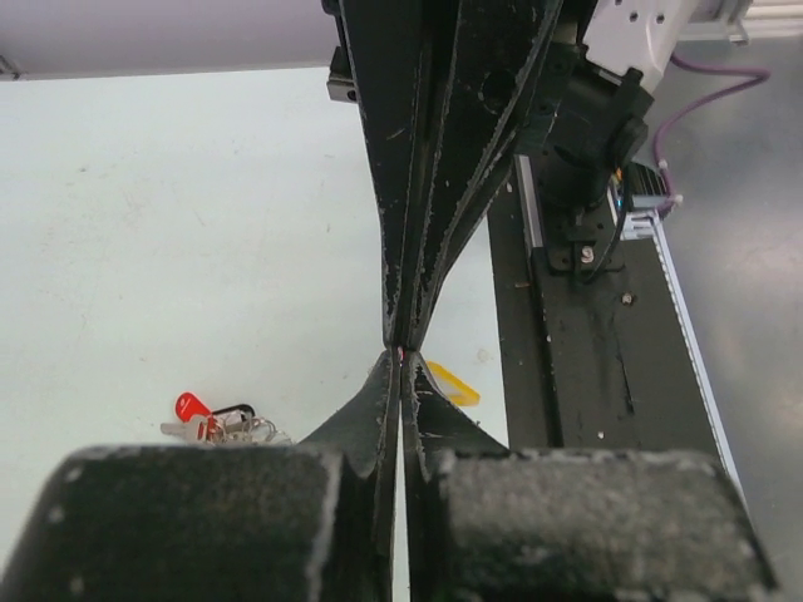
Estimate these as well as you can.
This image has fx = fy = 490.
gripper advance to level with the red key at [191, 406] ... 12 cm
